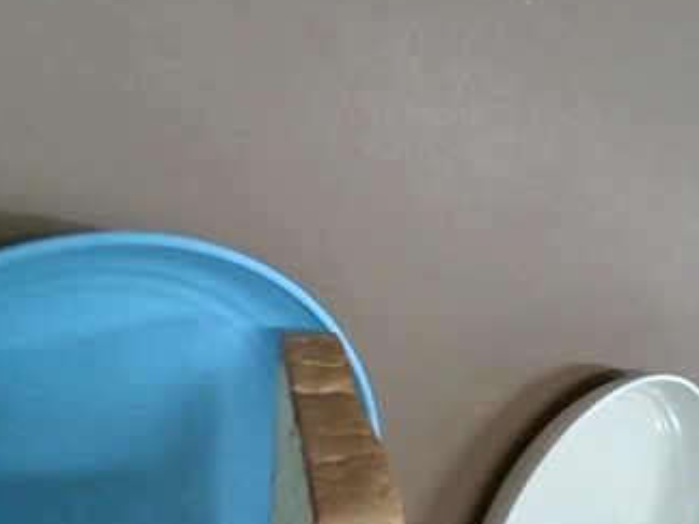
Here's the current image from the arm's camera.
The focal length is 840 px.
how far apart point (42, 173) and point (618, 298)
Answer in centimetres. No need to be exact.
29 centimeters
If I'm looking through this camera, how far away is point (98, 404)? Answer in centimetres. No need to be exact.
26 centimeters
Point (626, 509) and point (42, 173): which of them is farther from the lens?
point (626, 509)
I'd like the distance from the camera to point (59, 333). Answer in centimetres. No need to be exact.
24 centimeters
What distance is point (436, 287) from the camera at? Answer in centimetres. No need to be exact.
34 centimeters
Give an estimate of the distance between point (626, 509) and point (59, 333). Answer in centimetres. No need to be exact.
35 centimeters
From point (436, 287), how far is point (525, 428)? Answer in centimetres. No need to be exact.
10 centimeters
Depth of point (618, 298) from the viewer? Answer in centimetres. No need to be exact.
42 centimeters
